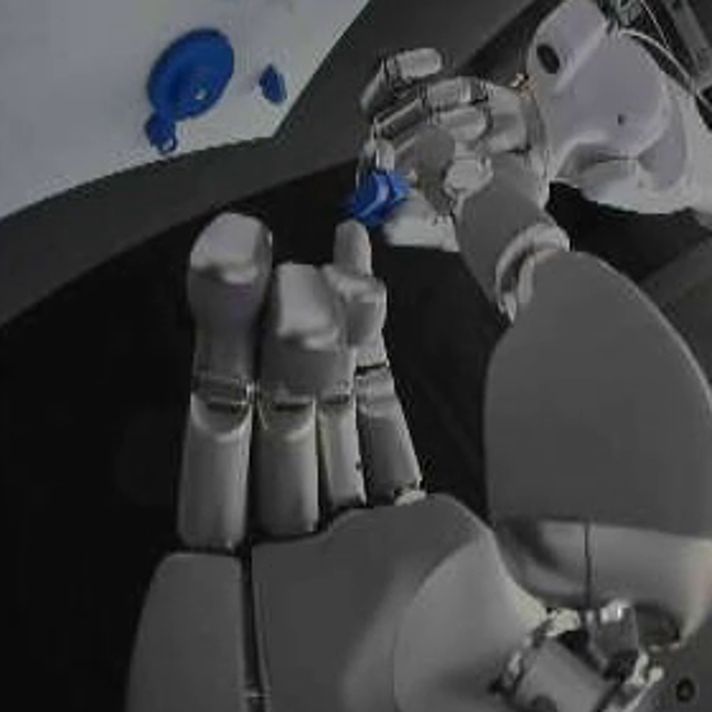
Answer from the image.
farther object (the spot at (700, 29) | the spot at (161, 44)): The spot at (700, 29)
depth of the spot at (497, 19): 453mm
depth of the spot at (354, 138): 581mm
camera range to the spot at (136, 222): 299mm
depth to the spot at (207, 146): 282mm
dist the spot at (354, 138) to the spot at (268, 125): 297mm
lens-to-spot at (268, 125) distance: 328mm
3D distance between the spot at (497, 19) and the spot at (161, 44): 587mm
